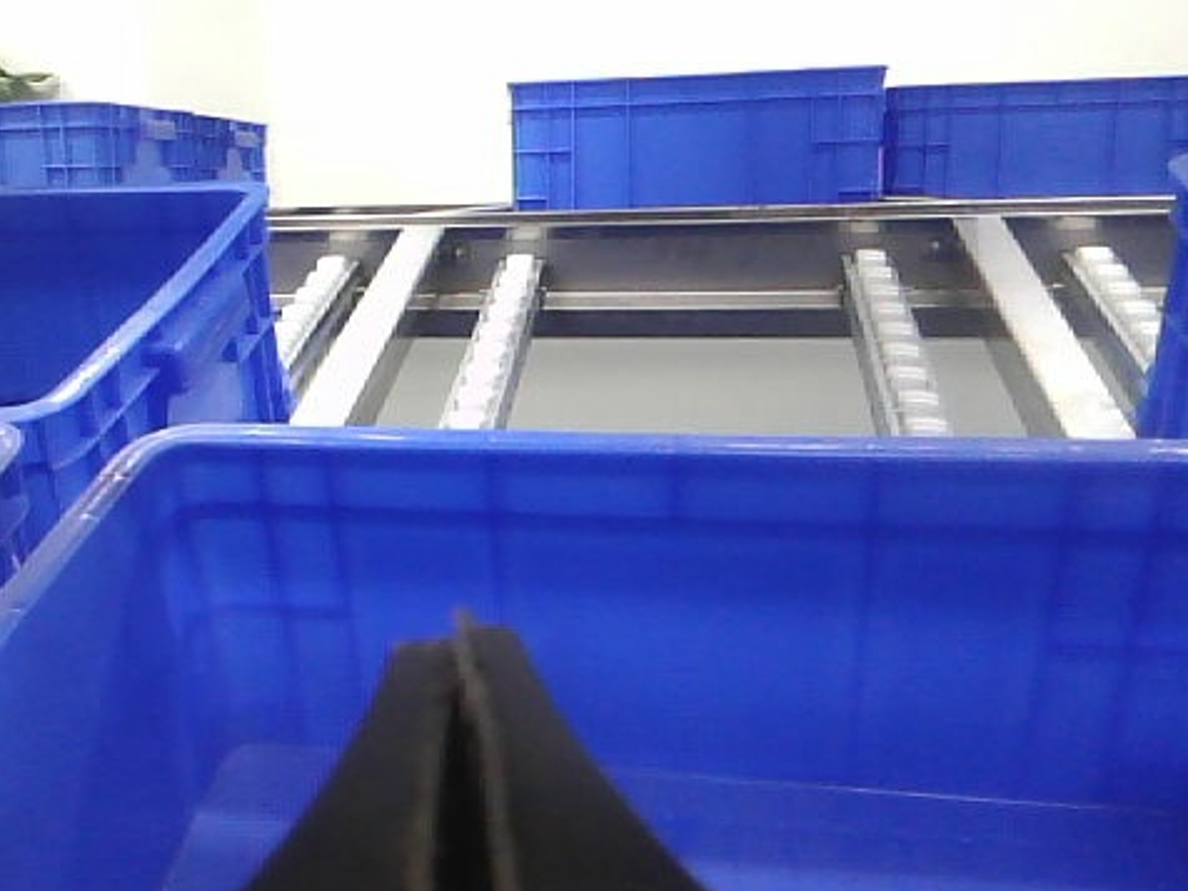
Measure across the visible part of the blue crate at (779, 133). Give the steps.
Real size ~ 42.2 cm
Opposite edges: (516, 144), (883, 133)
Apparent size = sqrt((883 - 516)**2 + (144 - 133)**2) = 367 px
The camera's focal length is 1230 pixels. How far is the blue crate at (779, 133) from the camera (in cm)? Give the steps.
Depth = focal length * real size / apparent size = 1230 * 42.2 / 367 = 141.4 cm
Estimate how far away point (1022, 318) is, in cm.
86.7
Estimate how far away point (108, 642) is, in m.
0.45
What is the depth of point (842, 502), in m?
0.45
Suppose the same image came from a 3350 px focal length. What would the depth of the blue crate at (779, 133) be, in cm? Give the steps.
Depth = focal length * real size / apparent size = 3350 * 42.2 / 367 = 385.2 cm
